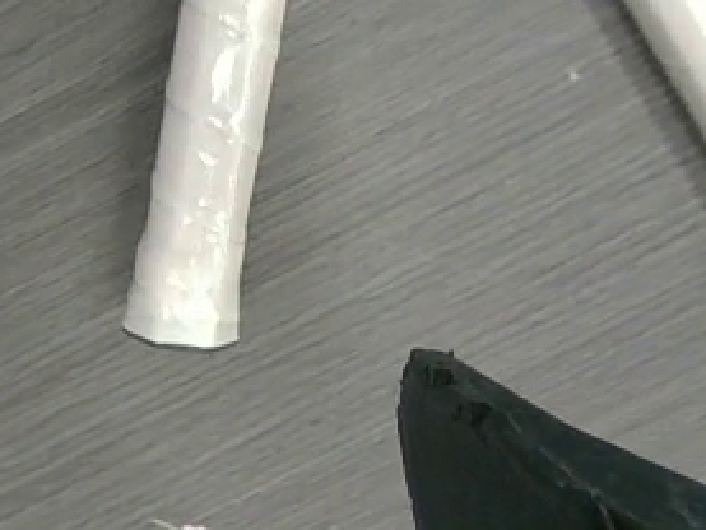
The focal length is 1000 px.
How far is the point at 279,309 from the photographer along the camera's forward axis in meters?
0.283

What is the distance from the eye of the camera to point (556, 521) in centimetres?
9.5

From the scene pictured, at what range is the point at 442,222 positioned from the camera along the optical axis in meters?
0.284

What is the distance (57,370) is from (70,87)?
0.264 ft

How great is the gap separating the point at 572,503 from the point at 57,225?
205mm

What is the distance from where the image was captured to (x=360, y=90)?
0.892 ft

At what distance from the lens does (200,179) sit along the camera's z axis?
0.803ft

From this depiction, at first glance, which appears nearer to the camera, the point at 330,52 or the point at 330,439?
the point at 330,52

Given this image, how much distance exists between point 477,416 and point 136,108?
0.573ft

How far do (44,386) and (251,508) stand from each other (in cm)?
7.1

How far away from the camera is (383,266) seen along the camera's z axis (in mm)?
284

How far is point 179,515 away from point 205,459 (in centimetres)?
1.9

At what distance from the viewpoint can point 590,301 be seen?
296 mm

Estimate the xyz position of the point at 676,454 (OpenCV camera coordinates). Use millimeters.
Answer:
(91, 55, 310)

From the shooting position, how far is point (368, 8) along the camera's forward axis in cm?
26.7

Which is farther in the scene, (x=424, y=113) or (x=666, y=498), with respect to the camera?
(x=424, y=113)

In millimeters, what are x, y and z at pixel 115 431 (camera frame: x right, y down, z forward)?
(-68, 48, 284)

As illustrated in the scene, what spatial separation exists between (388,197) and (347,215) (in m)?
0.012

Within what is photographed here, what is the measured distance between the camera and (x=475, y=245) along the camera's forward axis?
28.7cm

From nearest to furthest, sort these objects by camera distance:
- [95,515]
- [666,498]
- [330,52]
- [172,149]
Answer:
[666,498] < [172,149] < [330,52] < [95,515]

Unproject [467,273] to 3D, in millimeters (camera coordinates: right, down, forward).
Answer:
(31, 2, 288)

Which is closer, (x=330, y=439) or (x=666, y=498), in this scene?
(x=666, y=498)

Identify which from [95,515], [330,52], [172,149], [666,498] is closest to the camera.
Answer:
[666,498]
